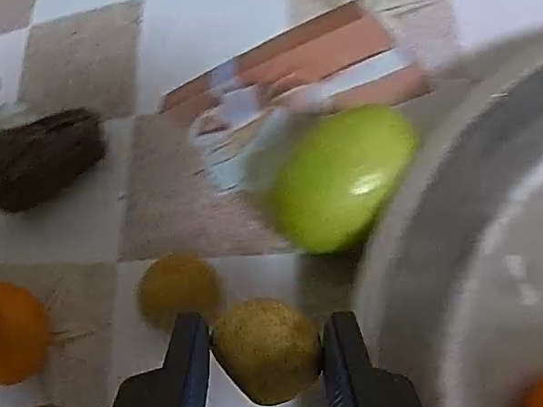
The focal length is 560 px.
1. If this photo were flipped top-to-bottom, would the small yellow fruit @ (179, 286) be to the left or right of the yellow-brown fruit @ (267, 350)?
left
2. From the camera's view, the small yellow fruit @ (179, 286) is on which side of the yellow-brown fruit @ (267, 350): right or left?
left
